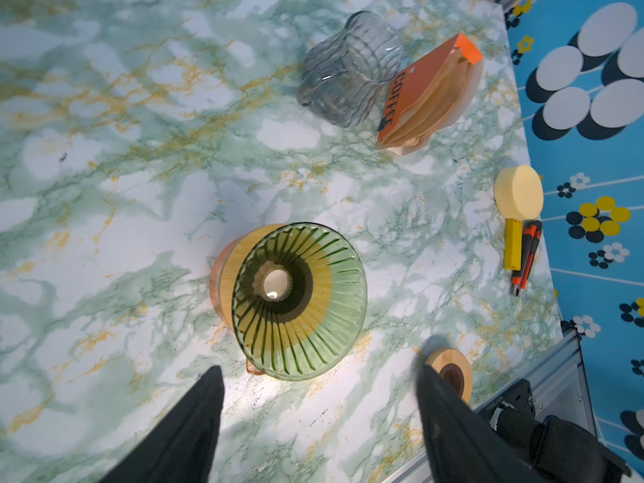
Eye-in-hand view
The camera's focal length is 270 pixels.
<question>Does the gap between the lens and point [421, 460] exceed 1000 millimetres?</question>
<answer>no</answer>
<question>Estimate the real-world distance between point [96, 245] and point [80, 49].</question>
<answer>The distance is about 18.0 centimetres.</answer>
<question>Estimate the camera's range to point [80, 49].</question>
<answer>I'd say 25.1 centimetres.</answer>
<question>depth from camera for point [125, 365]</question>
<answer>Around 26.8 centimetres.</answer>
